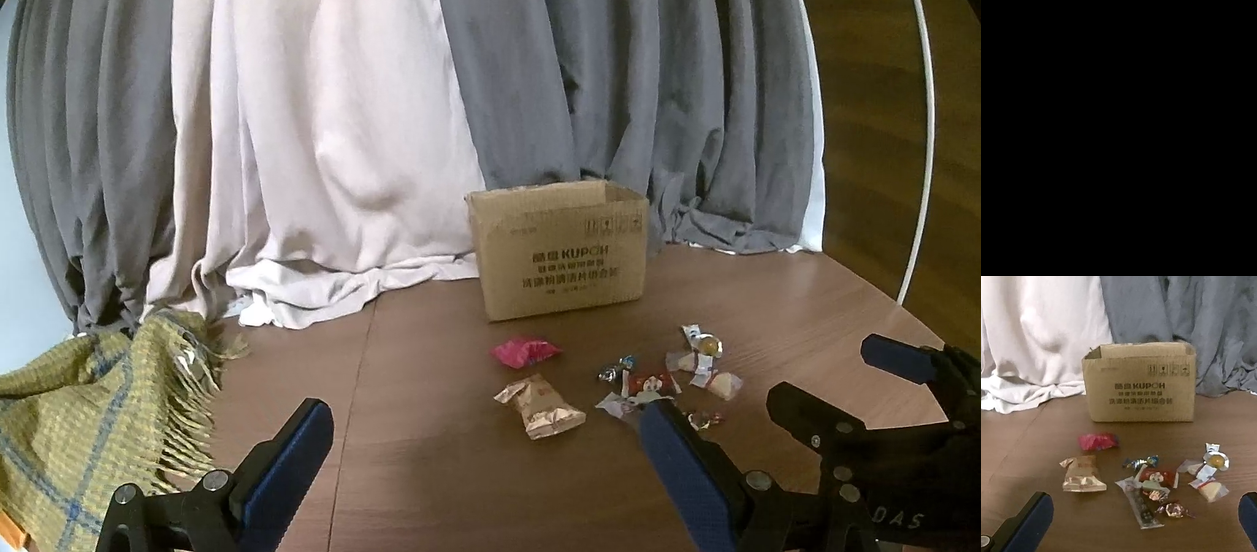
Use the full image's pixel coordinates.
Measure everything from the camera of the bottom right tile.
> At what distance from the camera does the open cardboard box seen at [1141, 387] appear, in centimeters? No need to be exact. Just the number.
46
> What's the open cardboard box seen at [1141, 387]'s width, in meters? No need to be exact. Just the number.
0.23
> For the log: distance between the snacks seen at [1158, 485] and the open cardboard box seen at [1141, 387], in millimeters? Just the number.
206
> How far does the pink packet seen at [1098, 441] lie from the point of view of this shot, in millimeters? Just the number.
425
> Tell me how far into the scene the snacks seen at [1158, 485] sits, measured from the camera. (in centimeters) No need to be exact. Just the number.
34
